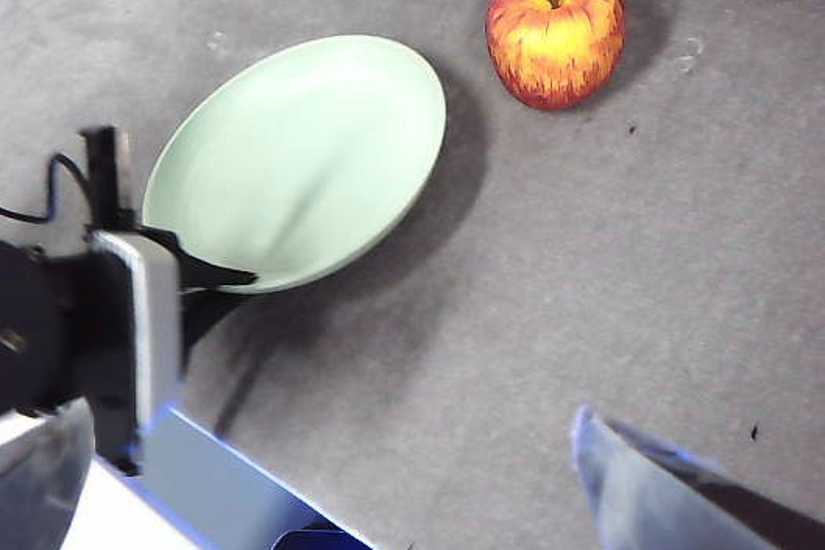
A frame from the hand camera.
Question: Which way along the left-right axis of the frame is the hand from the apple? Return JSON.
Answer: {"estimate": "left"}

Question: The spot occupied by the apple @ (555,8) is where the green plate @ (306,156) needs to end up; what move in the camera's left/right, up/down and forward/back directions gets it there? Measure in cm. Count left and down and forward as positive. Return JSON.
Answer: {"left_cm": -12.7, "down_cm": -5.3, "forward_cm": -10.3}

